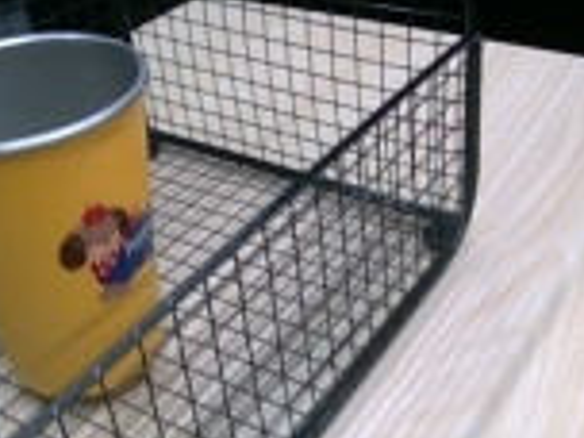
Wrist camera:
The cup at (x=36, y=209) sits 249 millimetres from the camera.
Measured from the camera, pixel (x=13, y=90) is 306 millimetres away.
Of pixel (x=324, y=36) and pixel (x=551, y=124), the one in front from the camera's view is pixel (x=551, y=124).
